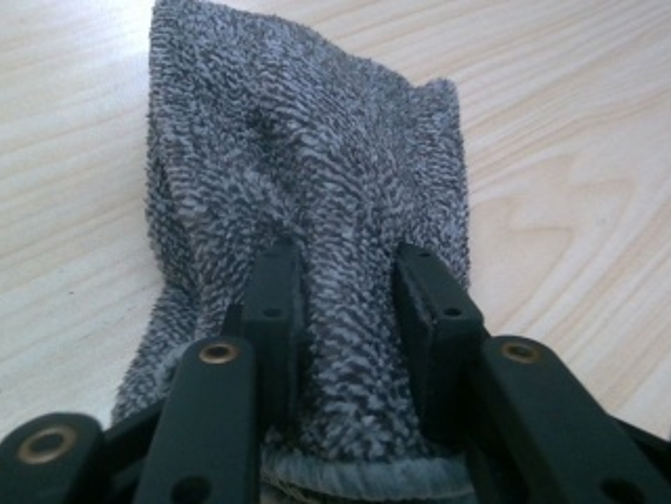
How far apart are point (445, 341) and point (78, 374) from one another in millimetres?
95

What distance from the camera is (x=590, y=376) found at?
14.3 cm

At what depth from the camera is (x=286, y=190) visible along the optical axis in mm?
99

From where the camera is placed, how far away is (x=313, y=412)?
0.08 metres

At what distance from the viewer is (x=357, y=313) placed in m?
0.09

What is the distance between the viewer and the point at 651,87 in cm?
21.9

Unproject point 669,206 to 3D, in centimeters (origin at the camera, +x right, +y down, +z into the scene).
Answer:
(12.8, -1.7, 18.4)

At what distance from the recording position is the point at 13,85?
0.502 feet

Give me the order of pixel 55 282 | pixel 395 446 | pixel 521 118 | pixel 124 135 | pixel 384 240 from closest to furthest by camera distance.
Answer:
pixel 395 446, pixel 384 240, pixel 55 282, pixel 124 135, pixel 521 118

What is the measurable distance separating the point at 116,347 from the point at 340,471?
7.6 cm

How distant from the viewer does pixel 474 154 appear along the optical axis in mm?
178

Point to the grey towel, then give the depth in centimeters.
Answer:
(307, 179), 9.6 centimeters

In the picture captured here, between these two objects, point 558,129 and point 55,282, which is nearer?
point 55,282

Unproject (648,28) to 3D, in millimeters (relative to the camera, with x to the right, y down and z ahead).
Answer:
(159, -114, 243)

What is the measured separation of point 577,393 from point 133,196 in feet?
0.43

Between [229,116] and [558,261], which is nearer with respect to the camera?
[229,116]

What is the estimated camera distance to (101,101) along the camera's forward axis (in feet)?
0.51

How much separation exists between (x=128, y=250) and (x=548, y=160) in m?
0.16
